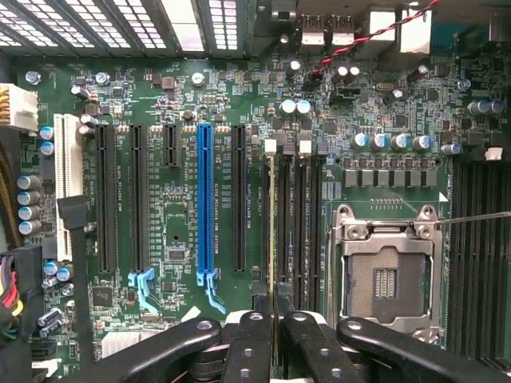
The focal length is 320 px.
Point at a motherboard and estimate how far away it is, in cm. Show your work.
Pixel: (231, 179)
Opposite edges: (26, 218), (452, 207)
Span in pixels = √((452 - 26)² + (218 - 207)²) = 426 px
Real span ≈ 26.9 cm
Distance from the camera = focal length · real span / span in pixels = 320 · 26.9 / 426 = 20.2 cm
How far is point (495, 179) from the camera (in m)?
0.204
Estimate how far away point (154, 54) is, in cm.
18.9
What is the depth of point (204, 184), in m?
0.191
